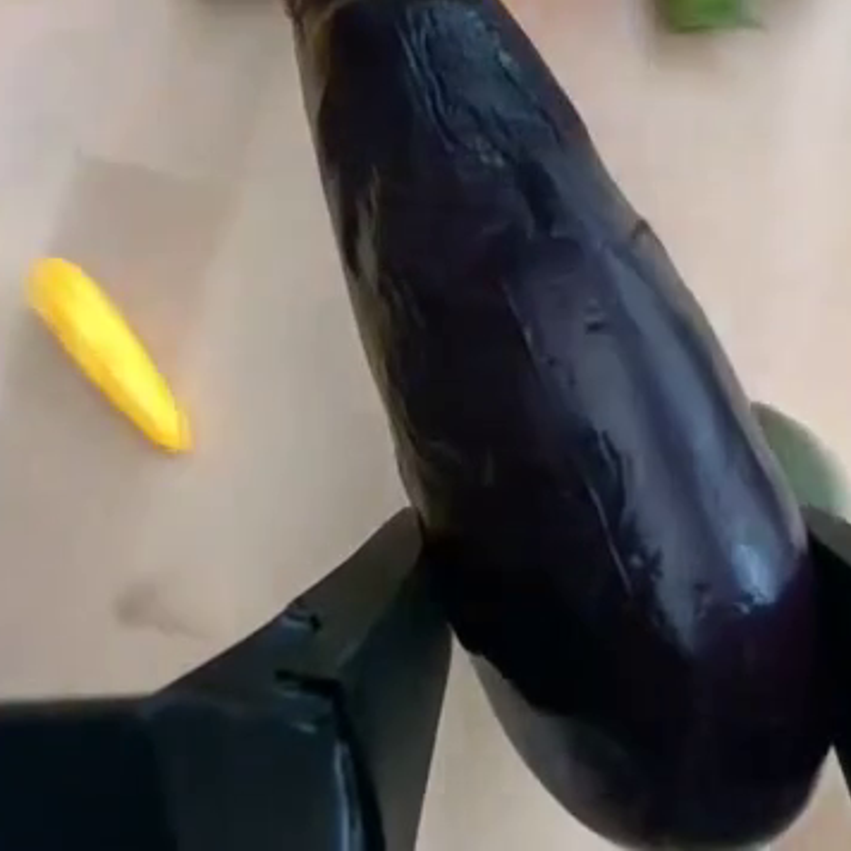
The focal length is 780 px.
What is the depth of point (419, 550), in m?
0.090
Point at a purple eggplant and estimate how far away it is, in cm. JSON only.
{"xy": [601, 496], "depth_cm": 8.4}
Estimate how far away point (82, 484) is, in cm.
21.4
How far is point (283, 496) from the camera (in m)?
0.220
